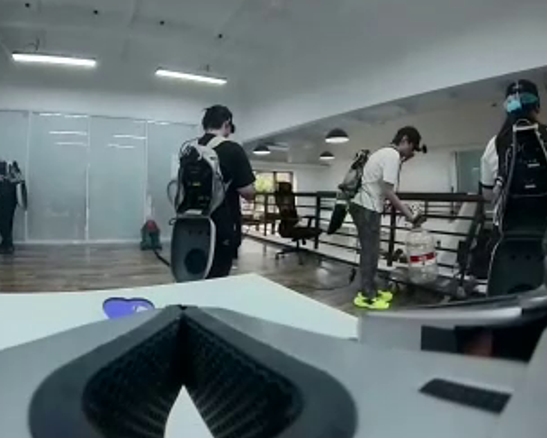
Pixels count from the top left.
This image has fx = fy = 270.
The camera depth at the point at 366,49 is 335 cm.
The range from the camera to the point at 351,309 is 253 cm.
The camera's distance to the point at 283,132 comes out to 502 cm.
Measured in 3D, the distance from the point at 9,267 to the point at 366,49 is 534 cm.
